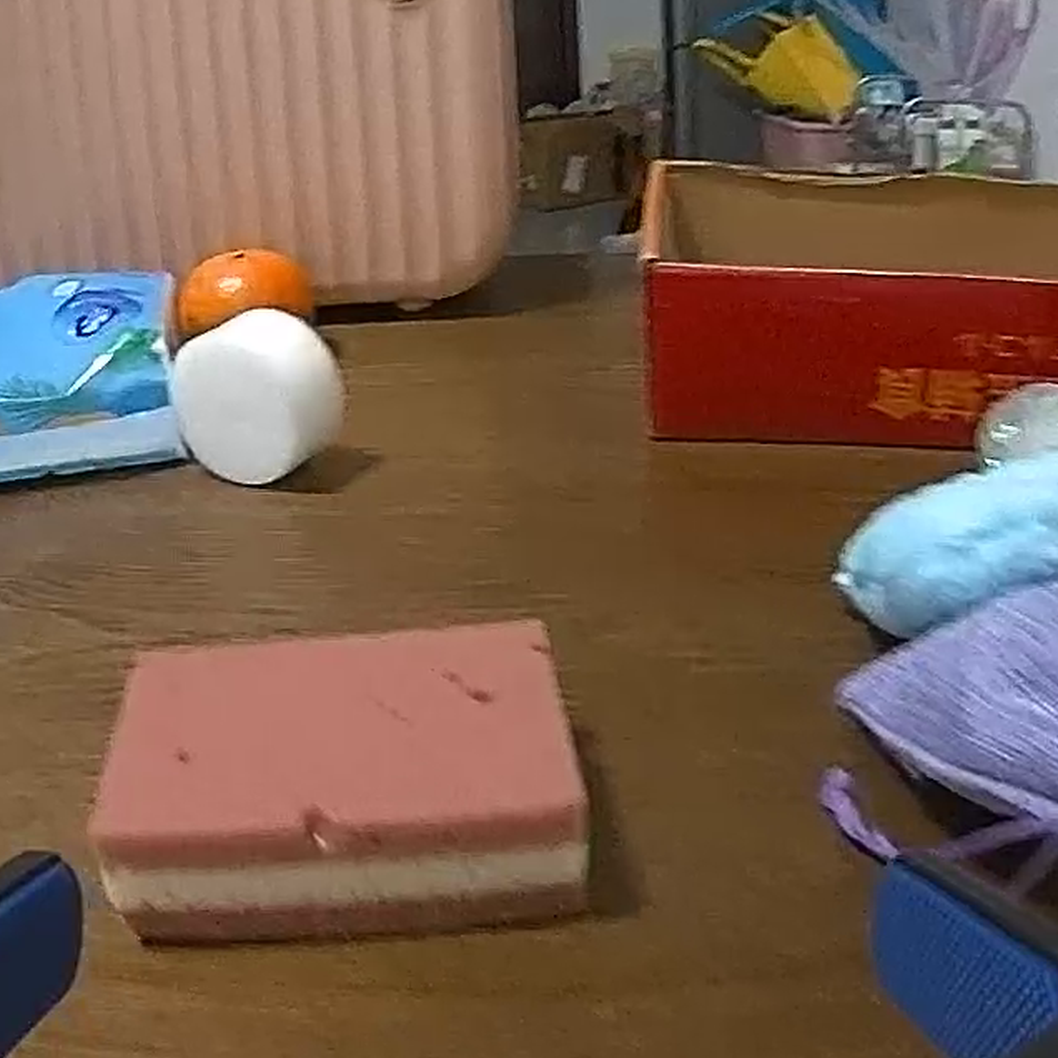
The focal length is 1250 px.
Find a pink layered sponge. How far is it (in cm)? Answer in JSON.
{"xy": [340, 767], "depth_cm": 25.1}
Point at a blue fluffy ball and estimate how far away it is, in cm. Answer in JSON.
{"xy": [993, 528], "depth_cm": 28.7}
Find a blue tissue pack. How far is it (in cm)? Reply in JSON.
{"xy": [10, 376], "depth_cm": 44.4}
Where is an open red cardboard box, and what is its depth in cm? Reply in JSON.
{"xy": [969, 371], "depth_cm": 43.9}
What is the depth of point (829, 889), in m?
0.255
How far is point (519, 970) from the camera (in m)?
0.240
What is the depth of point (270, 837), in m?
0.236
